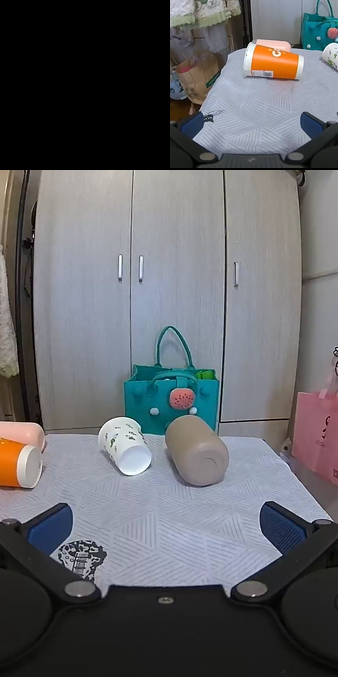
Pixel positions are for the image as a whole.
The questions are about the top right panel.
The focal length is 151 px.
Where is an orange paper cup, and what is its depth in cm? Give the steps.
Position in the image: (273, 62)
Endpoints: (243, 58), (302, 69)
Size in the image = sqrt((302 - 243)**2 + (69 - 58)**2) = 60 px
Physical size ~ 13.7 cm
Distance from the camera = focal length * physical size / size in the image = 151 * 13.7 / 60 = 34.5 cm
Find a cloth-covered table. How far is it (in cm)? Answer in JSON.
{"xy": [268, 106], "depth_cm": 29.5}
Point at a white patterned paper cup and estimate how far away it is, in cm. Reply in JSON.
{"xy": [337, 58], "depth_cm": 36.8}
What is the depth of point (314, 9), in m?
0.876
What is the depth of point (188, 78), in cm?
94.6
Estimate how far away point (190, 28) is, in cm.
65.3
